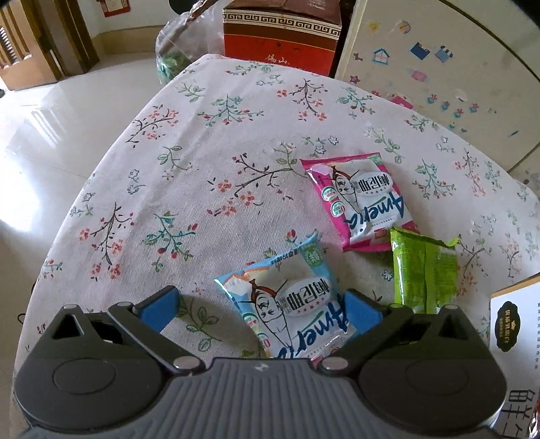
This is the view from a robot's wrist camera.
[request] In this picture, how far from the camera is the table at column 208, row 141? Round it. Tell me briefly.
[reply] 19 centimeters.
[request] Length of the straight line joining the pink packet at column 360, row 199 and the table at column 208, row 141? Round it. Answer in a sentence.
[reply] The distance is about 13 centimeters.
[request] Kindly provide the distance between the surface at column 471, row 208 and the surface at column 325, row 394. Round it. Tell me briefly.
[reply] 24 centimeters or so.
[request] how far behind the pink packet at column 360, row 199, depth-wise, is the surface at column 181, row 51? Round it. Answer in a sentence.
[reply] My estimate is 36 centimeters.
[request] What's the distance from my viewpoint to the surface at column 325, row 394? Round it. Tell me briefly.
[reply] About 5 centimeters from the camera.
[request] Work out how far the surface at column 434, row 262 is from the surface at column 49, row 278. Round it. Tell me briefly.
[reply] roughly 29 centimeters
